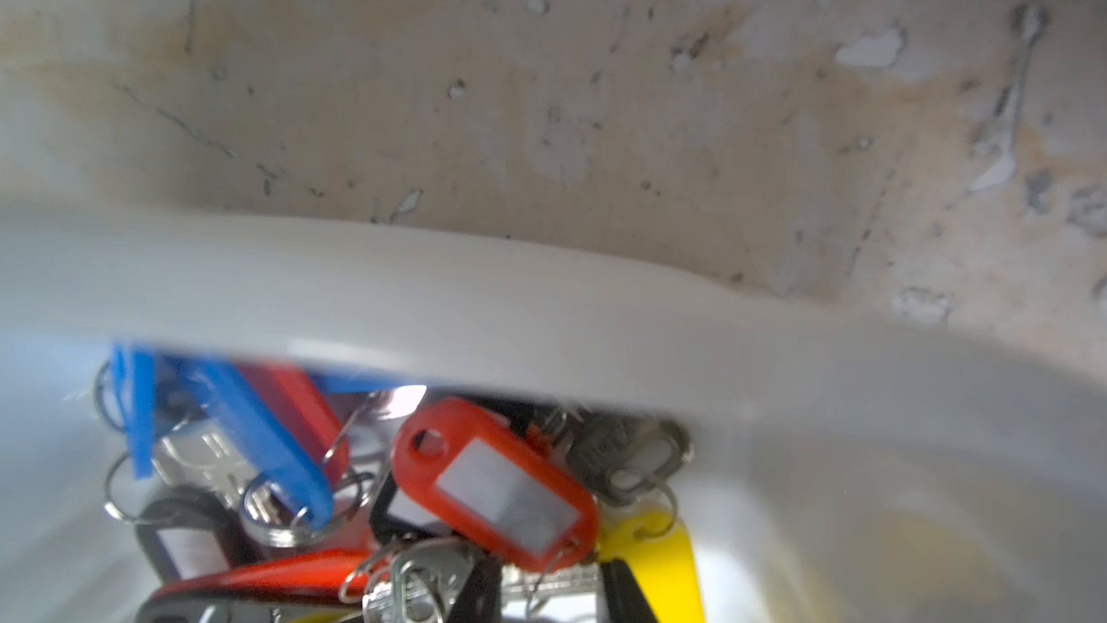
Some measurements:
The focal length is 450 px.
<question>Before the grasp: does the red tag fit within a 5 cm grip aperture?
[A] Yes [B] No</question>
<answer>A</answer>
<question>Okay, and how long is the red tag?
[A] 11.3 cm [B] 4.6 cm [C] 7.2 cm [D] 17.9 cm</question>
<answer>B</answer>
<question>Quick one: depth of the red tag?
[A] 4.1 cm [B] 19.1 cm [C] 1.9 cm [D] 8.9 cm</question>
<answer>D</answer>
